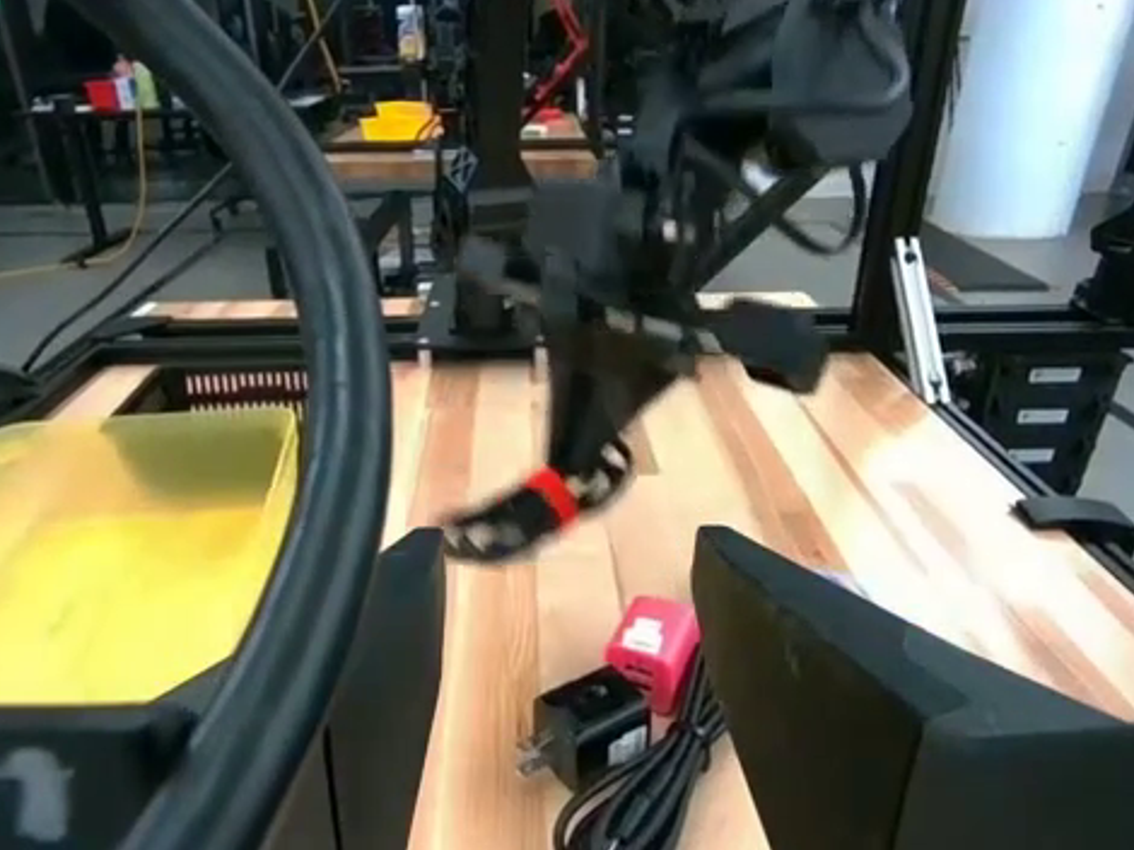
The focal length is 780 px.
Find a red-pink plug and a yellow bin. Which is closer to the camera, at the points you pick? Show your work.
Red-pink plug: pixel (655, 645), depth ≈ 34.5 cm
Yellow bin: pixel (59, 585), depth ≈ 43.9 cm
Compare the depths: 34.5 < 43.9
Answer: red-pink plug
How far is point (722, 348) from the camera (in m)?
0.342
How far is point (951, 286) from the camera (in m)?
3.337
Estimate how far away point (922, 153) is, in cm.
65.7
